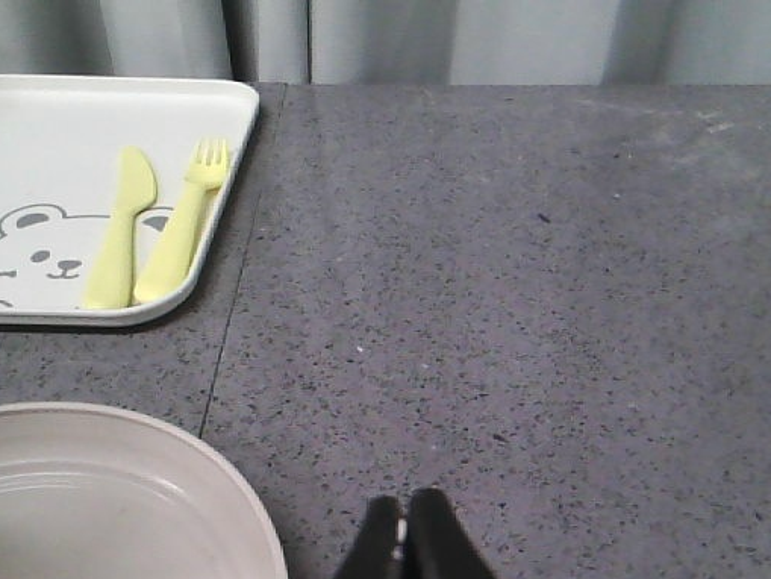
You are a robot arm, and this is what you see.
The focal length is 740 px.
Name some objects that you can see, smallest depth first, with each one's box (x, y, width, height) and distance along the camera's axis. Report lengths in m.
1. yellow spoon: [82, 147, 76, 162]; 0.370 m
2. yellow fork: [133, 139, 96, 164]; 0.377 m

